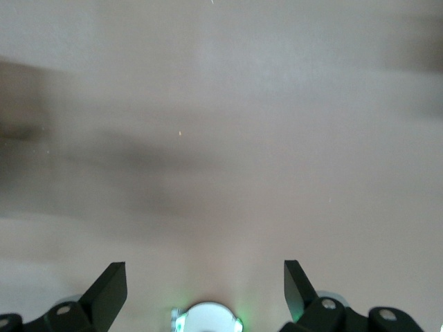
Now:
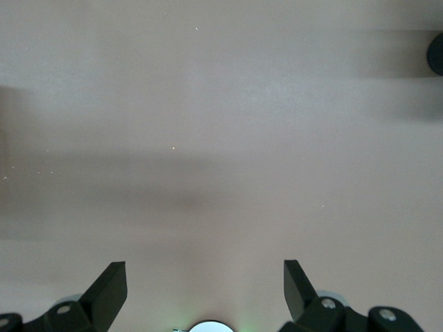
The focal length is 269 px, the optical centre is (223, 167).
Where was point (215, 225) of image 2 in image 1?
[219, 213]
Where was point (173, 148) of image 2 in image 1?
[179, 133]
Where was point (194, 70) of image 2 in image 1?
[206, 48]
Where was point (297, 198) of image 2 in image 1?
[305, 191]
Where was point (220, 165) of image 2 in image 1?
[228, 153]
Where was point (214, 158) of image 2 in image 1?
[222, 146]
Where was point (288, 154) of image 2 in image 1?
[300, 146]
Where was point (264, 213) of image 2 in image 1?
[270, 204]
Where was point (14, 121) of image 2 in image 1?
[5, 93]
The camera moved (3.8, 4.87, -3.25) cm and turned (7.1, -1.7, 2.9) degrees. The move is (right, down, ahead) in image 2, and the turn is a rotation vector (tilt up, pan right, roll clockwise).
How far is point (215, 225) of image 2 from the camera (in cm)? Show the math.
Match in image 1: (219, 213)
Lens distortion: small
With the camera's turn undone = (219, 213) rotated by (-7.1, 1.7, -2.9) degrees = (230, 248)
Parallax in y = 248 - 225 = 23 px
Pixels from centre = 248 - 167 = 81 px
Depth = (focal length · move down - pixels from centre · move ahead) / parallax = (269 · 4.87 - 81 · (-3.25)) / 23 = (1310.03 - (-263.25)) / 23 = 1573.28 / 23 = 68.4 cm
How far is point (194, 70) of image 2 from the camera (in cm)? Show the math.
Match in image 1: (206, 48)
Lens distortion: small
With the camera's turn undone = (206, 48) rotated by (-7.1, 1.7, -2.9) degrees = (210, 87)
Parallax in y = 87 - 70 = 17 px
Pixels from centre = 87 - 167 = -80 px
Depth = (focal length · move down - pixels from centre · move ahead) / parallax = (269 · 4.87 - (-80) · (-3.25)) / 17 = (1310.03 - 260) / 17 = 1050.03 / 17 = 61.8 cm
